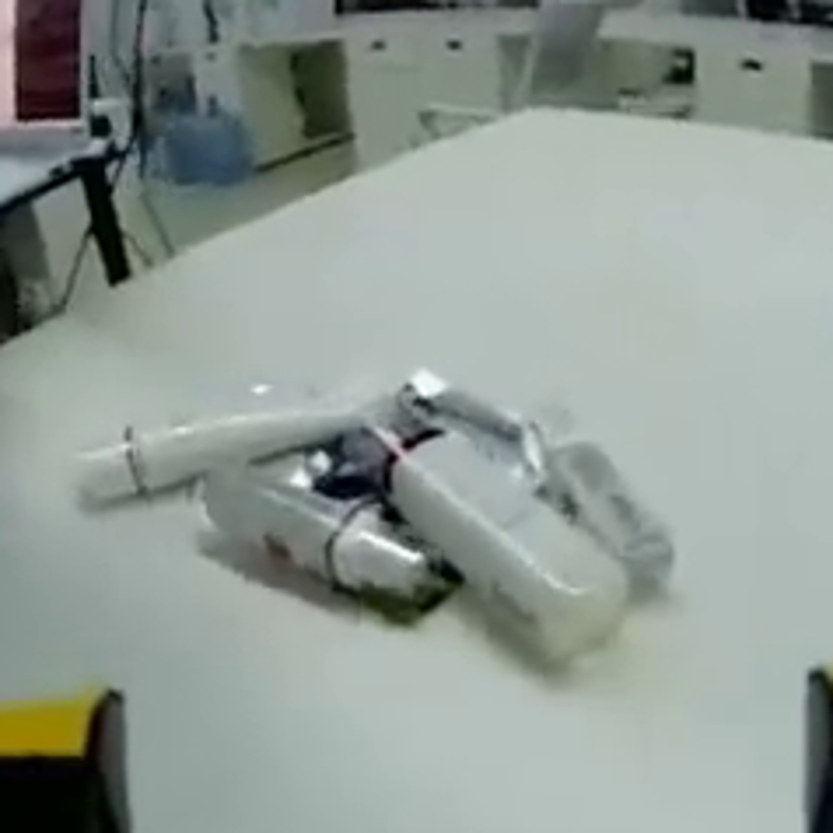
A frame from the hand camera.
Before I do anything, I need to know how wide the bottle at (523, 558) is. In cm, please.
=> 4.4
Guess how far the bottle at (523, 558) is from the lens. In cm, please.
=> 27.7
